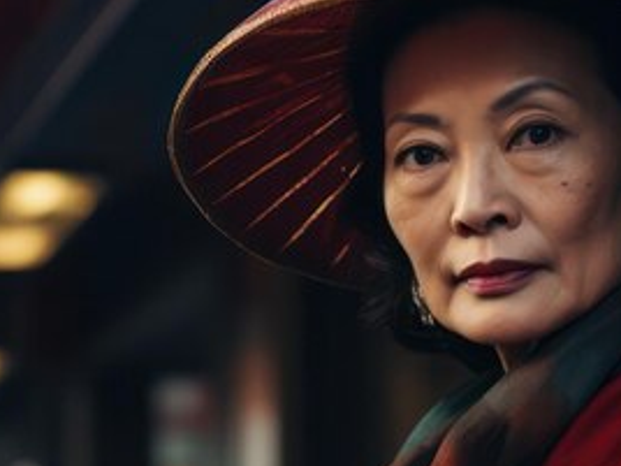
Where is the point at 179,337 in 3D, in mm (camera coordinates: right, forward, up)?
(-383, 8886, -305)

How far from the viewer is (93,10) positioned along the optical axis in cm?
532

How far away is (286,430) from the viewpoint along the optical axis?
6.69 metres

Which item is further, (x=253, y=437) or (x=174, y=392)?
(x=174, y=392)

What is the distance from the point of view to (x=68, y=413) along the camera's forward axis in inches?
403

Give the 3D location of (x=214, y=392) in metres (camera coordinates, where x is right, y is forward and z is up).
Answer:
(-0.24, 7.68, -0.40)

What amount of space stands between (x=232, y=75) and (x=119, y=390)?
6942 mm

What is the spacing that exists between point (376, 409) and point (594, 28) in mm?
3870

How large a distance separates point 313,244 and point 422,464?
49 cm

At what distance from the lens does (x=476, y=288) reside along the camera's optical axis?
2.69m

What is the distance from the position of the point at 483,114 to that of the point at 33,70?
369 centimetres

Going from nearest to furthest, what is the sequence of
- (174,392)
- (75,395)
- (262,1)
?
(262,1) → (75,395) → (174,392)

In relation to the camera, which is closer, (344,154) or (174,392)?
(344,154)

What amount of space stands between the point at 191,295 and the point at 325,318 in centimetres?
145

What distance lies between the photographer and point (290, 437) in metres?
6.67

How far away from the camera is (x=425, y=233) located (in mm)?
2754

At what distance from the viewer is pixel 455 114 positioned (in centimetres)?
271

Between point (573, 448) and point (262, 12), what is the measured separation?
1.67 ft

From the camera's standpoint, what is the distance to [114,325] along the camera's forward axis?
9462 millimetres

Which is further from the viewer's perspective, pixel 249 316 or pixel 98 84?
pixel 249 316

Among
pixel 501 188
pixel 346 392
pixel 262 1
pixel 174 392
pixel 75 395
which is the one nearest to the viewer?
pixel 501 188

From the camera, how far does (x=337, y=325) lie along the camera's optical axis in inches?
259

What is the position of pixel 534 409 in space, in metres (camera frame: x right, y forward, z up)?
(0.19, 2.59, -0.15)
